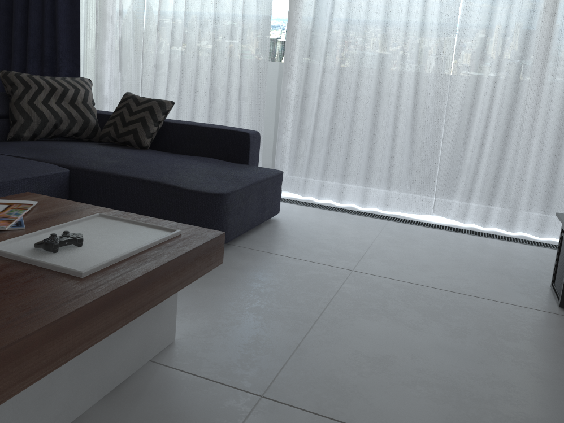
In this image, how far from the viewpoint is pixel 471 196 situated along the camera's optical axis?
324 cm

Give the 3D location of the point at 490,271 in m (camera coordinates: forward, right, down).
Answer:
(2.47, 1.01, 0.29)

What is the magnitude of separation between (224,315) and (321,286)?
1.63ft

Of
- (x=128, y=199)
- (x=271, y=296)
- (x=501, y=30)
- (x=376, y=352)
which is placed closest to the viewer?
(x=376, y=352)

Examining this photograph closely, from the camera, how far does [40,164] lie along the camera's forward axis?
250cm

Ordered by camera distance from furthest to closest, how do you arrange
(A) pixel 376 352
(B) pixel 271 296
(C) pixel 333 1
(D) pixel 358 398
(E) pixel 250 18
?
(E) pixel 250 18 → (C) pixel 333 1 → (B) pixel 271 296 → (A) pixel 376 352 → (D) pixel 358 398

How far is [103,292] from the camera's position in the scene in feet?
3.48

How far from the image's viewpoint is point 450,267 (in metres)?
2.47

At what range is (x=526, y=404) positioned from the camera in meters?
1.42

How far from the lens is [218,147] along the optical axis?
3.17 metres

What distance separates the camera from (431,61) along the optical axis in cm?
319

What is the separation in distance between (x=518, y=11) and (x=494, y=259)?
60.9 inches

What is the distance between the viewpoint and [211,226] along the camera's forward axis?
233 cm

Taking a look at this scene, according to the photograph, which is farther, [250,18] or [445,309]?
[250,18]

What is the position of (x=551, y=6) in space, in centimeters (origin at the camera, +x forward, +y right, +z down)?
(287, 160, -121)

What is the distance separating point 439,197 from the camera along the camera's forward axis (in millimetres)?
3332

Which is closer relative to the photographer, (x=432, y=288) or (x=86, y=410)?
(x=86, y=410)

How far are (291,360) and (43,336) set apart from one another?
0.80 m

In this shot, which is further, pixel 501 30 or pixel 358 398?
pixel 501 30

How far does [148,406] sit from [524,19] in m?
2.95

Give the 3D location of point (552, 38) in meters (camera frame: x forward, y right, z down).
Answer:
(2.90, 1.61, -1.03)

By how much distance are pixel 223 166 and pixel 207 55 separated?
53.9 inches

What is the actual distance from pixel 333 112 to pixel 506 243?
4.54 feet
